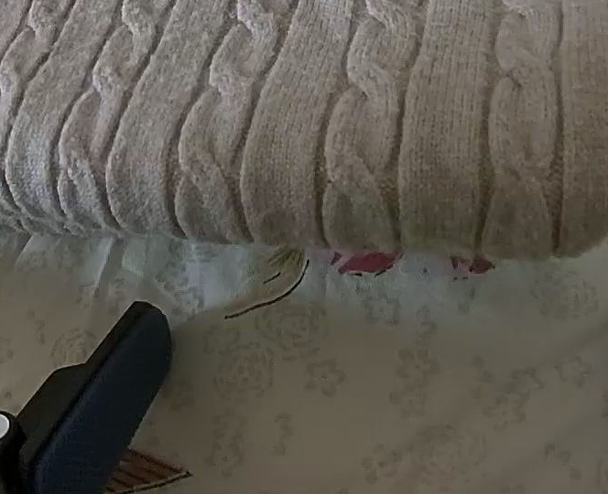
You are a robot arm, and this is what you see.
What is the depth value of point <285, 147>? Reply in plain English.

That's 3.6 inches.

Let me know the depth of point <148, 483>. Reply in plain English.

Estimated at 4.1 inches.

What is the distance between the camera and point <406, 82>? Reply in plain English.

That's 3.6 inches.

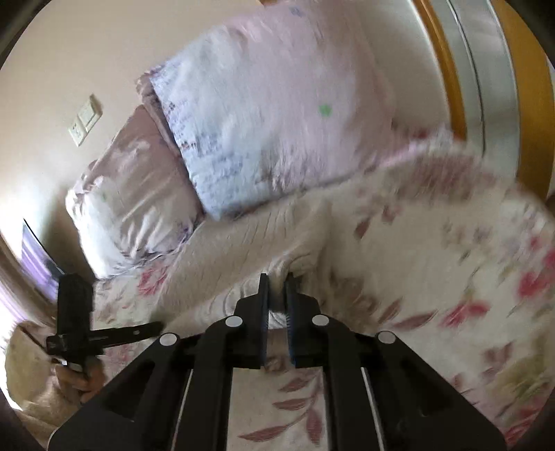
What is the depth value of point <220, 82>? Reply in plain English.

That's 11.7 inches.

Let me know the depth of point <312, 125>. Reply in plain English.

Estimated at 12.3 inches.

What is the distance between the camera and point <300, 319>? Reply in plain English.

That's 3.5 inches.

